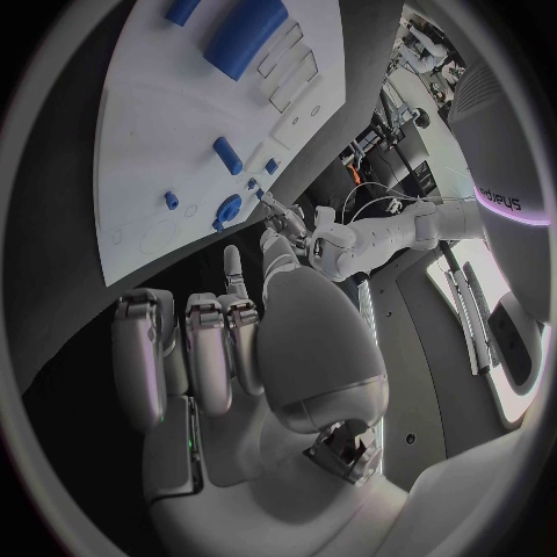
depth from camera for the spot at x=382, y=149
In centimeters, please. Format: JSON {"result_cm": 117.3}
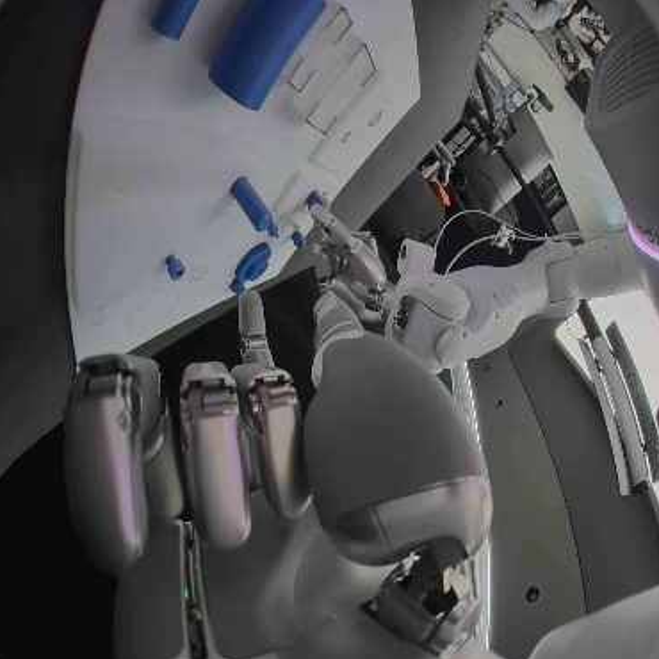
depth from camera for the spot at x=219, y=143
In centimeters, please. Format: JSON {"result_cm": 13.0}
